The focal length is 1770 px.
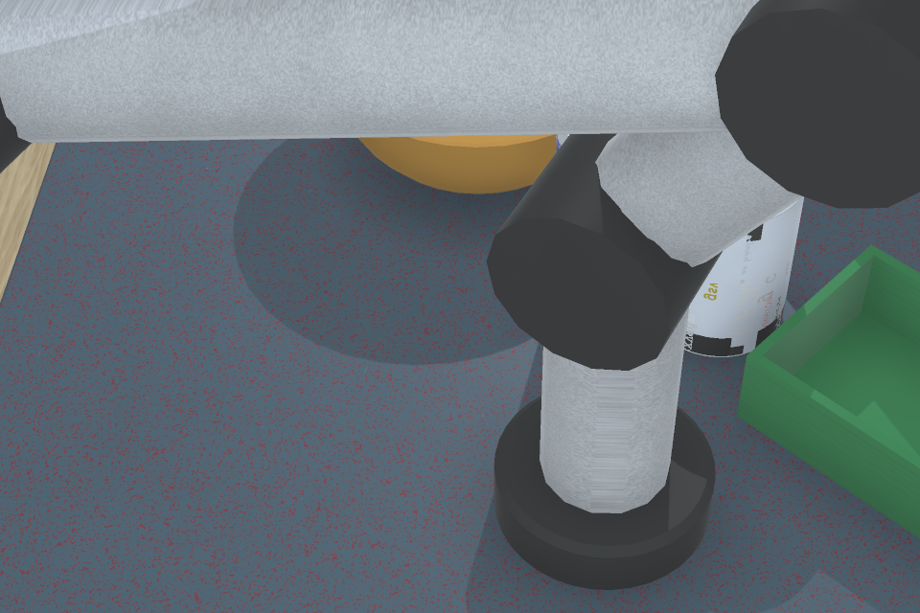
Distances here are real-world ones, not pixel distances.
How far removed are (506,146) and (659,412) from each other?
0.218 metres

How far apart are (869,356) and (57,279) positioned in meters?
0.453

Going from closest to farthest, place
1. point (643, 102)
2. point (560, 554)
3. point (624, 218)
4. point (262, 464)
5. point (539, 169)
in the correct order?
point (643, 102) → point (624, 218) → point (560, 554) → point (262, 464) → point (539, 169)

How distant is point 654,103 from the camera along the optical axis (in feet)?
2.039

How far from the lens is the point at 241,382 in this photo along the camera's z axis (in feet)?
3.116

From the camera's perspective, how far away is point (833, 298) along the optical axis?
92.9 centimetres

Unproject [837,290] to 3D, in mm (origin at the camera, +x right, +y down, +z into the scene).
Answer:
(198, -8, 927)

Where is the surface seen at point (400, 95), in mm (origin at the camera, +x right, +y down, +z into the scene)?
(-22, -77, 647)

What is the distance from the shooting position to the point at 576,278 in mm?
714

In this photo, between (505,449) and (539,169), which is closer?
(505,449)

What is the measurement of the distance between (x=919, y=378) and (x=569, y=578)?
0.231 meters

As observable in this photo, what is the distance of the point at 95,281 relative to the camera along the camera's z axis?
100.2 cm

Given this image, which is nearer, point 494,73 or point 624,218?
point 494,73

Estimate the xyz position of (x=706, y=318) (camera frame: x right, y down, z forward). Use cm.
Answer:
(13.0, 0.6, 93.1)

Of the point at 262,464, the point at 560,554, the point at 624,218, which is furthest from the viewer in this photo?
the point at 262,464

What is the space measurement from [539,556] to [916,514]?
0.614ft

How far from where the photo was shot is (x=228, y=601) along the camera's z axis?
85.6 centimetres

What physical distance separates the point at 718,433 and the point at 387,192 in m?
0.255

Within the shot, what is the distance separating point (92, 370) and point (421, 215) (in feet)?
0.694

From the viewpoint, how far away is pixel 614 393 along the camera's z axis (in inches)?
30.70

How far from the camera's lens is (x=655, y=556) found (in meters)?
0.840

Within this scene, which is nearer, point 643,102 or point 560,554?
point 643,102

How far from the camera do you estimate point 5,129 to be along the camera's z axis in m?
0.702
